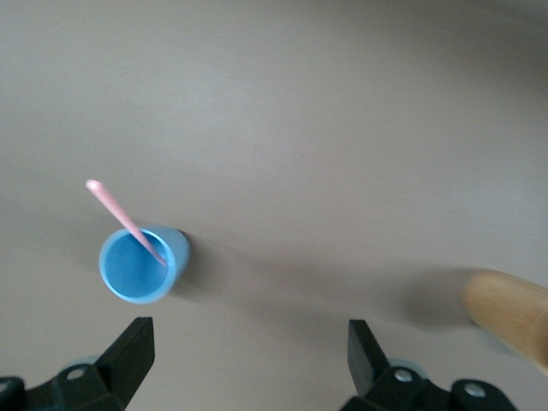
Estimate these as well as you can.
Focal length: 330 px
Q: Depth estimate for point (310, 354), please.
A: 18.2 inches
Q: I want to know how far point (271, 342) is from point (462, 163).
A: 14.0 inches
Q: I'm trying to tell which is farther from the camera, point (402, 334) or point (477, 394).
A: point (402, 334)
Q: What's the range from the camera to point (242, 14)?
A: 16.9 inches
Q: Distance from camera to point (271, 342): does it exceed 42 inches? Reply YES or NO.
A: NO
